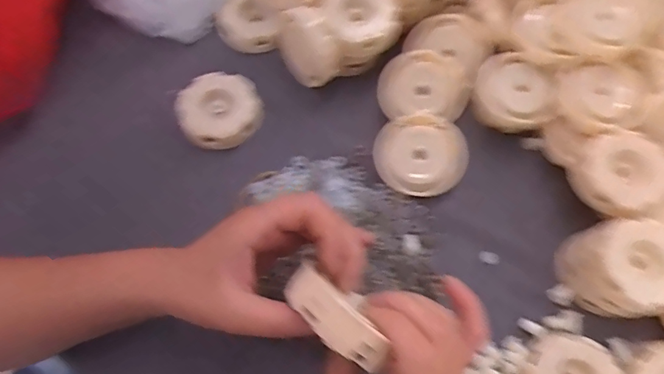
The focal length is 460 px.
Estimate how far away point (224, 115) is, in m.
0.395
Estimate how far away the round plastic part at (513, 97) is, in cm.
40.8
